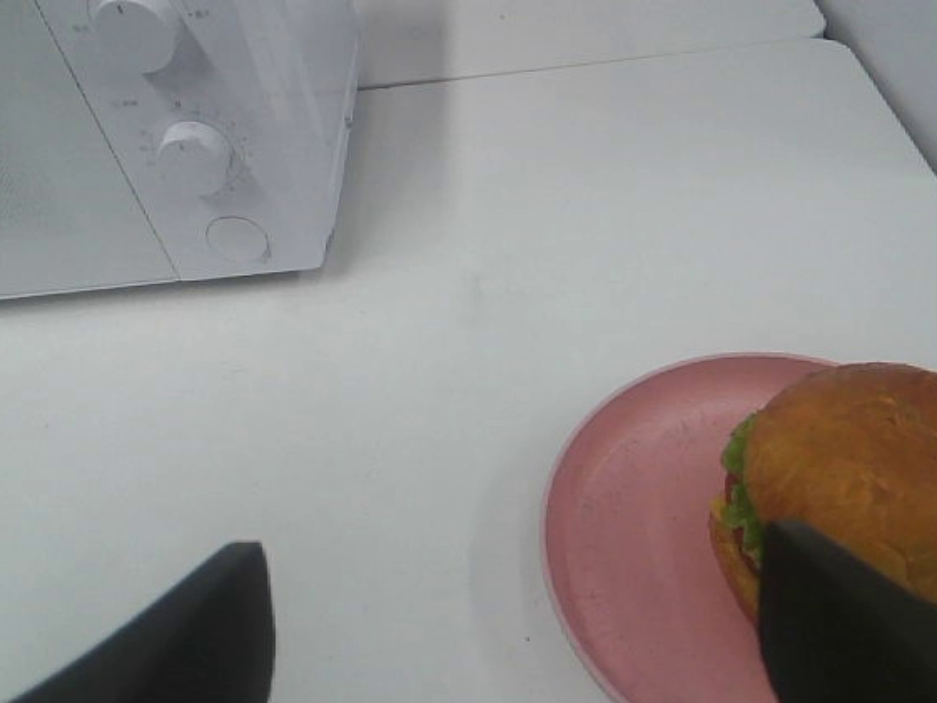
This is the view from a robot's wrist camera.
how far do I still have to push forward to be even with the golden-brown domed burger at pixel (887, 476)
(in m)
0.164
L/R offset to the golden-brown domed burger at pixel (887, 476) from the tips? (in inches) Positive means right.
+5.2
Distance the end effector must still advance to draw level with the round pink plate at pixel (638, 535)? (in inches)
9.9
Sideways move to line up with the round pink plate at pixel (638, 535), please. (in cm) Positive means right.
+6.6
